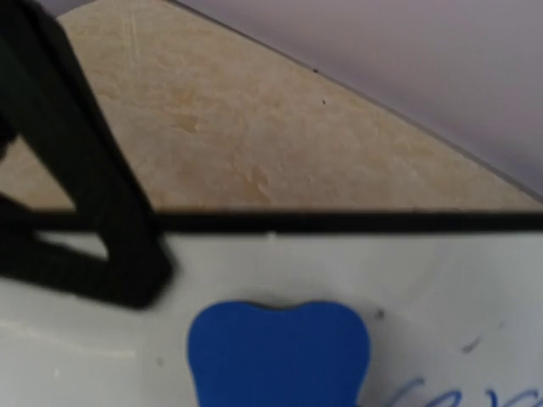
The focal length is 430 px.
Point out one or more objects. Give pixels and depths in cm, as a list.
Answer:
- eraser (278,352): 8.7 cm

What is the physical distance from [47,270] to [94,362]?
0.03m

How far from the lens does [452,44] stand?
1.481 ft

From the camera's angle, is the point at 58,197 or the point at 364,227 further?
the point at 58,197

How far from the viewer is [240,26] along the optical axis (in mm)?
633

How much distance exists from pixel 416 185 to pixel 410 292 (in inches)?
14.29

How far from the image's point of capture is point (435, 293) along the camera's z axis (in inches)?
4.27

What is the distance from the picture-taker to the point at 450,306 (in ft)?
0.36

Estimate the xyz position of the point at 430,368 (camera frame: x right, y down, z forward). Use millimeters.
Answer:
(45, 45, 110)

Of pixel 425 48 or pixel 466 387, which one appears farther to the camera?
pixel 425 48

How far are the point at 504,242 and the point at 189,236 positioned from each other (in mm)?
84

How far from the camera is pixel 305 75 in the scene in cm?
55.3

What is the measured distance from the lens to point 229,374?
8.5 cm

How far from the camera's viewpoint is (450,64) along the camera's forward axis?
0.47m

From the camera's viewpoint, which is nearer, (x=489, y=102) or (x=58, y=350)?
(x=58, y=350)

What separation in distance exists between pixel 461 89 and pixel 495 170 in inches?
4.28

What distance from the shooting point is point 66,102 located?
0.291ft

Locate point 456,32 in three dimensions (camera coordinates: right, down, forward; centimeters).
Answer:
(21.2, -19.1, 44.1)
